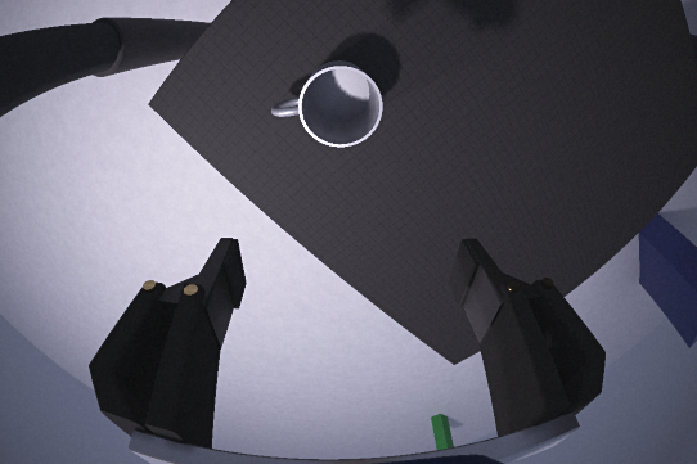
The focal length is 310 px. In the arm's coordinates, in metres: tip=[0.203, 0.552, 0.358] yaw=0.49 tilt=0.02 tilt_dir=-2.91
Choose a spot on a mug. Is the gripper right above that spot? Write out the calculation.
Mug: at (336, 104)
Going straight down, the gripper lands at: (338, 104)
Error right in the image ≈ -0.004 m
Error up in the image ≈ 0.000 m
Image right, in the arm's axes = (cos(yaw), sin(yaw)) = (cos(0.49), sin(0.49)) = (0.882, 0.471)
Image up, in the arm's axes = (-sin(yaw), cos(yaw)) = (-0.471, 0.882)
Move = error right × image right + error up × image up = -0.004 × (0.882, 0.471) + 0.000 × (-0.471, 0.882) = (-0.004, -0.002) m
New position = tip + move = (0.203, 0.552) + (-0.004, -0.002) = (0.199, 0.550) m
Distance to move = √((-0.004)² + (-0.002)²) = 0.004 m
Lined up (within 0.02 m)? 0.004 < 0.02, so yes
